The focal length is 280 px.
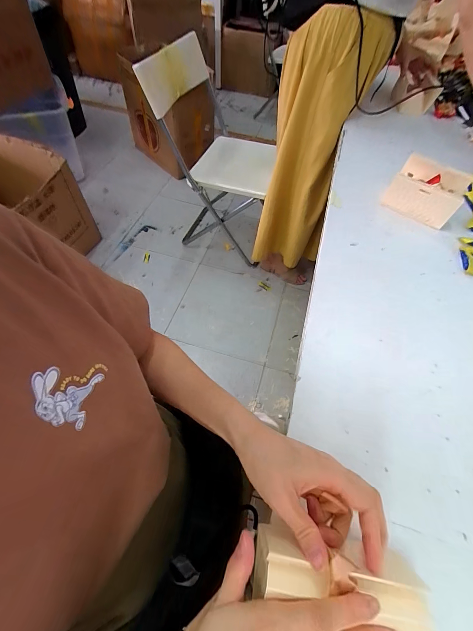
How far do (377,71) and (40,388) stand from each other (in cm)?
108.8

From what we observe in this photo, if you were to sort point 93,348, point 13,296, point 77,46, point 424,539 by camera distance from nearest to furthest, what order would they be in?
point 13,296
point 93,348
point 424,539
point 77,46

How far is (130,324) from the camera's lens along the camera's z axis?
337mm

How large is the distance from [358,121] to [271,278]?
0.732 metres

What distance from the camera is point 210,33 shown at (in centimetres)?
181.9

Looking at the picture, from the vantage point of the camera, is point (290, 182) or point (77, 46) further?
point (77, 46)

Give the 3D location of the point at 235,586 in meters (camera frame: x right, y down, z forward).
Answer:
(-0.001, 0.210, 0.216)

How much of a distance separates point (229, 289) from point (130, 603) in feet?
3.660

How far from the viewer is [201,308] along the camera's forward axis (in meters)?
1.296

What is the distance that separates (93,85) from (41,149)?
1.290 m

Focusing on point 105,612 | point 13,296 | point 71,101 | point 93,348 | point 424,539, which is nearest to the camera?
point 13,296

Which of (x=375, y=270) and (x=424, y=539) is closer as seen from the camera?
(x=424, y=539)

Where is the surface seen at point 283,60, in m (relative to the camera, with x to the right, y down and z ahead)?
(0.298, -1.614, 1.768)

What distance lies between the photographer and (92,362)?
0.252 meters

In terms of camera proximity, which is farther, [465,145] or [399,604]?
[465,145]

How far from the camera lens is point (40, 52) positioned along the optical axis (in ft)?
4.428

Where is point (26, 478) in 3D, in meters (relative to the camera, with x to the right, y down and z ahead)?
(-0.145, 0.112, 0.192)

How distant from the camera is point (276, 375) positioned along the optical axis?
3.609 ft

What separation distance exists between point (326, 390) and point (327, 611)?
211 millimetres

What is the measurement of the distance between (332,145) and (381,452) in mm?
848

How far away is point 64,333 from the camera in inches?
9.13

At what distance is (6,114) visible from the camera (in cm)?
110.4

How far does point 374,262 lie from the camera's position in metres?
0.501
